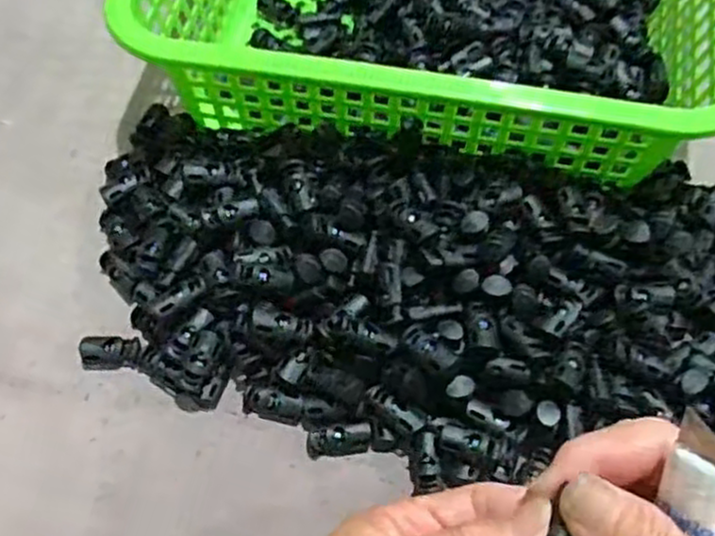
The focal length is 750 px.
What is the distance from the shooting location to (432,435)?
320 millimetres

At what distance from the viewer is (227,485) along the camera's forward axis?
0.318 meters

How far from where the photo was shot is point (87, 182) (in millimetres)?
413

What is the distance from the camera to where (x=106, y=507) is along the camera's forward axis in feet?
1.016

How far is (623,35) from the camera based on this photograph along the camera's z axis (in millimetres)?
433

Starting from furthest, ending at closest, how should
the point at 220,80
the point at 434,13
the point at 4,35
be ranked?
the point at 4,35 > the point at 434,13 > the point at 220,80

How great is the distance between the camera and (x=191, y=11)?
43.5 centimetres

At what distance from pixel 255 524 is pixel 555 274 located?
0.173 m

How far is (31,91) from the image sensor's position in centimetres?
45.1

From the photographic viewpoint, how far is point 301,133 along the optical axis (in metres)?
0.394

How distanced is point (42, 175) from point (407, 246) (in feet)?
0.697

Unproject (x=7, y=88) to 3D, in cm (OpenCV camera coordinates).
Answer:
(-20.6, -10.4, 45.0)

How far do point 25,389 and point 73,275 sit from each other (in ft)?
0.214

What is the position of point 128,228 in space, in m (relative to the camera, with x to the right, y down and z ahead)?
(-0.116, -0.019, 0.381)

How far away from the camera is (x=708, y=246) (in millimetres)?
372

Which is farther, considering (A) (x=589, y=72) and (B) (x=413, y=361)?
(A) (x=589, y=72)

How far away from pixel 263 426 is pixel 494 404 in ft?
0.335

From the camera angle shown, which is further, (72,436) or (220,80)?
(220,80)

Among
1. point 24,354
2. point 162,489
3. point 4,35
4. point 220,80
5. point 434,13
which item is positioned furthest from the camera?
point 4,35

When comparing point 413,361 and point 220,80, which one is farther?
point 220,80

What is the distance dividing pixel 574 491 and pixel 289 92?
0.238 m

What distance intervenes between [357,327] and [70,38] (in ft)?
0.948

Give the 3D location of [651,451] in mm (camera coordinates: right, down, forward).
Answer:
(92, 58, 238)
